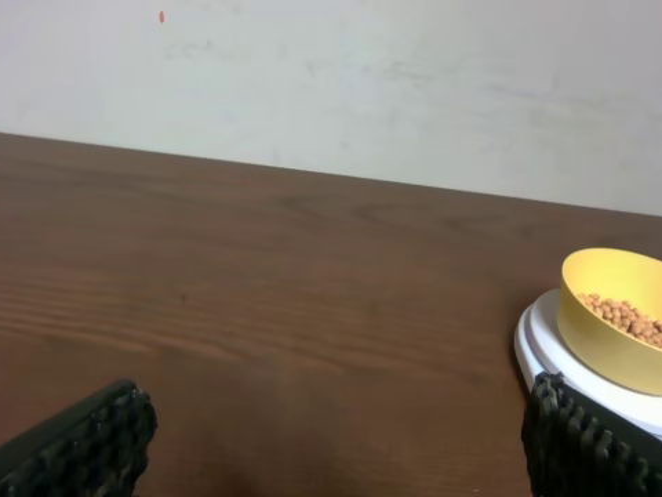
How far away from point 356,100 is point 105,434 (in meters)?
0.537

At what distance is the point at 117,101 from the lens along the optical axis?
568 mm

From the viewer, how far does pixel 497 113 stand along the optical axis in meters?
0.568

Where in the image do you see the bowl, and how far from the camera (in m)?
(629, 338), 0.257 m

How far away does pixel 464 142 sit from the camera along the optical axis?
0.588 metres

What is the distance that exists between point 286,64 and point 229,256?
26.3cm

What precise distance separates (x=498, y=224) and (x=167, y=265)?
38.4 centimetres

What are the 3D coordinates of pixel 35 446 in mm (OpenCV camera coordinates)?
(-43, 29, 66)

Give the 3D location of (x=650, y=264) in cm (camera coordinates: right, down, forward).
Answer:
(24.7, 1.2, 33.6)

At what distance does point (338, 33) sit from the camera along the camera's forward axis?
523 millimetres

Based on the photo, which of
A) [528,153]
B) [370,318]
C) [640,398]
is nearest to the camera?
[640,398]

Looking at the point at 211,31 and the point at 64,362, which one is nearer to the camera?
the point at 64,362

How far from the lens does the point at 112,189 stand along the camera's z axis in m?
0.499

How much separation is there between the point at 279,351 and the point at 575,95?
1.617 ft

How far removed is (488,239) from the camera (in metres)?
0.510

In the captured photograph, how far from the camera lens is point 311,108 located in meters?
0.569

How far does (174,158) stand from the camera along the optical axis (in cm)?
59.0

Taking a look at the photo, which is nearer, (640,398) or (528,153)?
(640,398)
